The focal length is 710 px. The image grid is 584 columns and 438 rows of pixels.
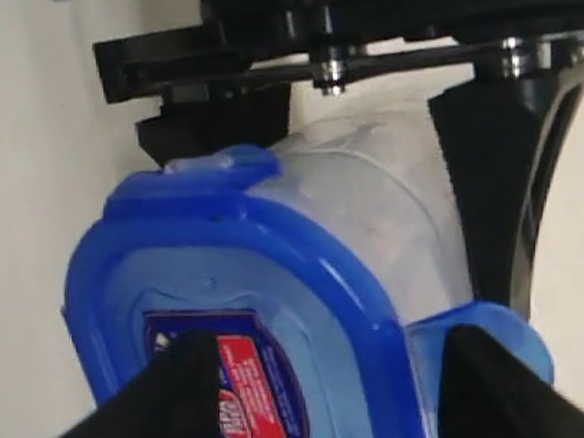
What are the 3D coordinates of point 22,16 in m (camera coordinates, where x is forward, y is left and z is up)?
(0.294, 0.110, 0.083)

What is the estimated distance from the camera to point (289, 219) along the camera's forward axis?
0.388 ft

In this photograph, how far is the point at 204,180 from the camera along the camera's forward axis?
0.410 ft

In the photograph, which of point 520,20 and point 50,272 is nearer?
point 520,20

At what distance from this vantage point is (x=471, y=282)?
159 mm

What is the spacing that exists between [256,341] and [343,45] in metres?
0.068

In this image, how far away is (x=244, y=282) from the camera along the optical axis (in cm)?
12.3

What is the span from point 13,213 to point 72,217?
0.023 meters

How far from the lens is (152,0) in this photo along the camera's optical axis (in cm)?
30.5

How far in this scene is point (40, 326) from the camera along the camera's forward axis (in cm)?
29.6

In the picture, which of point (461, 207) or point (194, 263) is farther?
point (461, 207)

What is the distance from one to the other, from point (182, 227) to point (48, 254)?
19.2 cm

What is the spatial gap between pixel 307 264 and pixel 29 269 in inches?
8.33

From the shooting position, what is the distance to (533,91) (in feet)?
0.463

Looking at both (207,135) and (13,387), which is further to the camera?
(13,387)

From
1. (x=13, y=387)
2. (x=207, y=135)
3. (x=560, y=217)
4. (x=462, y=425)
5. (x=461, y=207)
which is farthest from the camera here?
(x=560, y=217)

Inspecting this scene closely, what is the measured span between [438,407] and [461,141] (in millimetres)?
58

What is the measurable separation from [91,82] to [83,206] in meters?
0.052

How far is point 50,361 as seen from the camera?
0.976 feet

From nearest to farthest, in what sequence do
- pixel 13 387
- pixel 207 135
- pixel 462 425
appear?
pixel 462 425 → pixel 207 135 → pixel 13 387

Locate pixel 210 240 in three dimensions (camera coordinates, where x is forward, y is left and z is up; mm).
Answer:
(122, 14, -4)

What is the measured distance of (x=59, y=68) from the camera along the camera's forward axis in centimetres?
29.8

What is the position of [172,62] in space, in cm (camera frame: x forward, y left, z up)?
(18.8, 3.2, 4.2)
